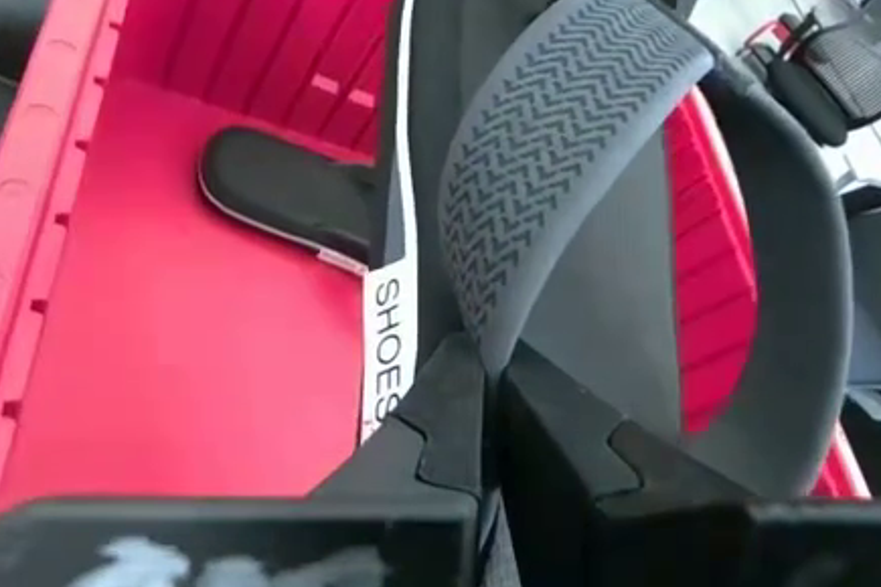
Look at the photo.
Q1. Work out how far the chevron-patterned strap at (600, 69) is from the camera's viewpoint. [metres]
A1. 0.108 metres.

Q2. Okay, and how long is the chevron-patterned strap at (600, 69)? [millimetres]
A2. 62 millimetres.

